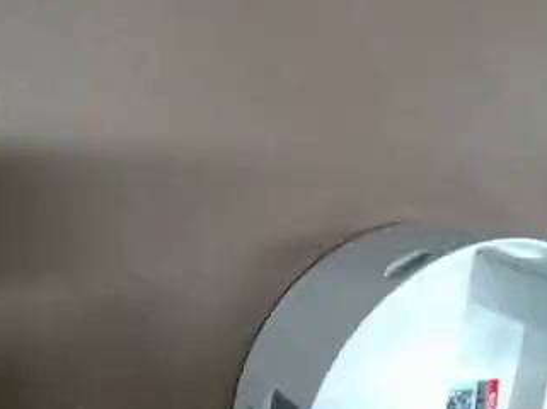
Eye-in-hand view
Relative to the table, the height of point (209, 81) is 0.0 centimeters.
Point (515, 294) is 5.0 centimeters above the table.
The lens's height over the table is 15.7 centimeters.
